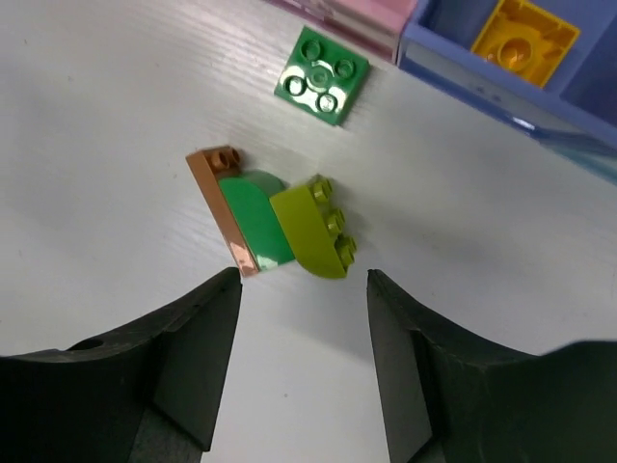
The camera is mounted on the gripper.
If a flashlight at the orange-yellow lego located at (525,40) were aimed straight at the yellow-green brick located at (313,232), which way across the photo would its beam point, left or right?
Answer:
left
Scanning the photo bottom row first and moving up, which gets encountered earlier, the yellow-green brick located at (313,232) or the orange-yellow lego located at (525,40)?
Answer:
the yellow-green brick
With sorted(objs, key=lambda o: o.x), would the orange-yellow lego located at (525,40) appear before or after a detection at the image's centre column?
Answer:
after
